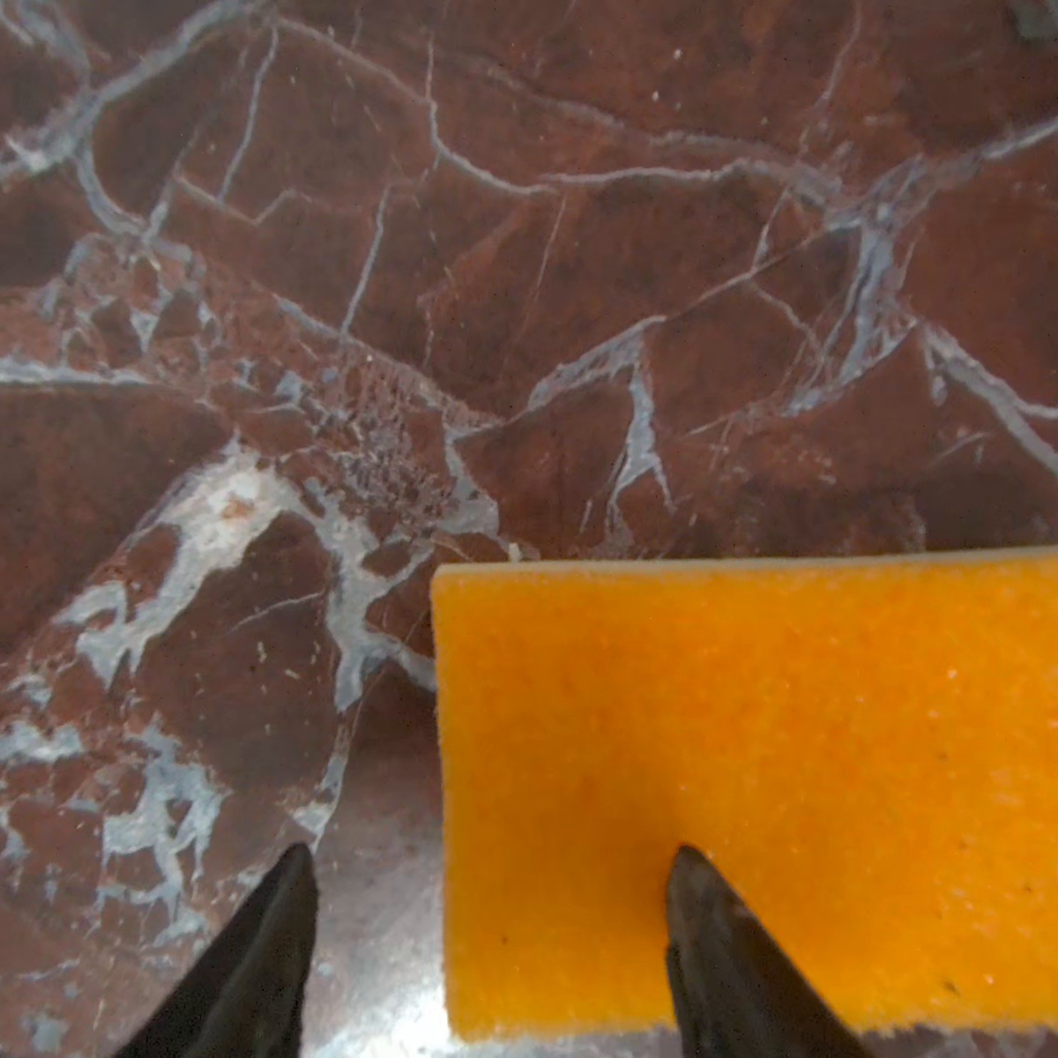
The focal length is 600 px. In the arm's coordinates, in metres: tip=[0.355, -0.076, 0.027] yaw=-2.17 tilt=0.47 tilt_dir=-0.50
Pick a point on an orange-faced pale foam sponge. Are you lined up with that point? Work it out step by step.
Orange-faced pale foam sponge: pixel (901, 733)
Spot straight below the gripper: (475, 865)
Error right in the image ~ 0.067 m
Error up in the image ~ 0.021 m
Image right, in the arm's axes = (cos(yaw), sin(yaw)) = (cos(-2.17), sin(-2.17)) = (-0.564, -0.826)
Image up, in the arm's axes = (-sin(yaw), cos(yaw)) = (0.826, -0.564)
Move = error right * image right + error up * image up = 0.067 * (-0.564, -0.826) + 0.021 * (0.826, -0.564) = (-0.020, -0.067) m
New position = tip + move = (0.355, -0.076) + (-0.020, -0.067) = (0.335, -0.143) m
Distance to move = sqrt((-0.020)**2 + (-0.067)**2) = 0.070 m
Lined up (within 0.02 m)? 0.070 >= 0.02, so no
